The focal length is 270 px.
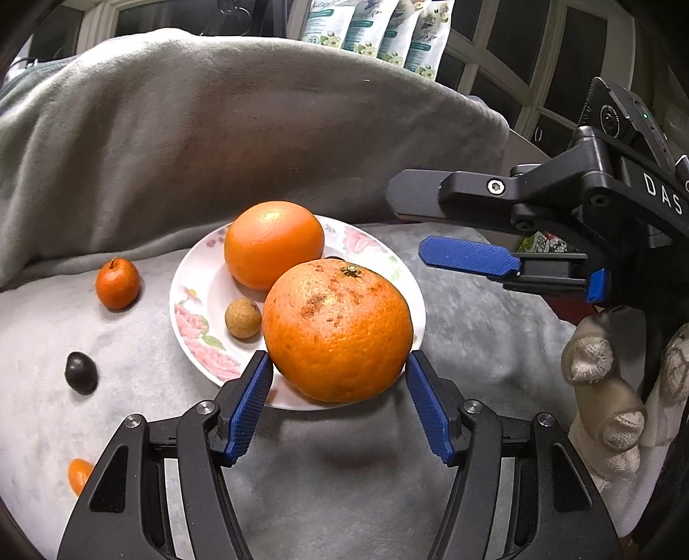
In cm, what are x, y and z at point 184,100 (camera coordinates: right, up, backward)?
(-11.5, 13.8, -13.5)

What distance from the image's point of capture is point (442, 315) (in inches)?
8.91

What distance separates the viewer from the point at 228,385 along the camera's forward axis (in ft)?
0.298

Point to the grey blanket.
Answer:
(128,129)

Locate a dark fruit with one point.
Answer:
[81, 372]

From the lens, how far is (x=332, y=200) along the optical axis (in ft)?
0.912

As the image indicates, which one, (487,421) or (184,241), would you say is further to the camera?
(184,241)

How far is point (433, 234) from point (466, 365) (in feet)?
0.644

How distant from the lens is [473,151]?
0.985ft

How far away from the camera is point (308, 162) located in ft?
0.765

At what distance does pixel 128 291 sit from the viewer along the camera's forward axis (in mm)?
153

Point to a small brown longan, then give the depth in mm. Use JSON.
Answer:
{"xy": [243, 318], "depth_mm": 155}

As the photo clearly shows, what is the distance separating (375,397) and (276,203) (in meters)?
0.147

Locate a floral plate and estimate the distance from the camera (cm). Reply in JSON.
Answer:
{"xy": [189, 301], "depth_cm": 15.3}

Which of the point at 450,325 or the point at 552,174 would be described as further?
the point at 450,325

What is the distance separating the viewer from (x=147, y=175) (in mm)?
162

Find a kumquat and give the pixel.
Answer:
[79, 474]

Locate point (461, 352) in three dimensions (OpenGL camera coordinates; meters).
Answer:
(0.100, -0.055, -0.197)

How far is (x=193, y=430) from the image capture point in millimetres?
61

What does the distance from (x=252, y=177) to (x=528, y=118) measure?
6.541 feet

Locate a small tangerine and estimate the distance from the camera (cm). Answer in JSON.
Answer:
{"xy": [118, 284], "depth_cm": 14.5}

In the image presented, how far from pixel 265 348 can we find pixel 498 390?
0.180 m

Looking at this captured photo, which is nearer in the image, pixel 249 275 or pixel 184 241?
pixel 249 275
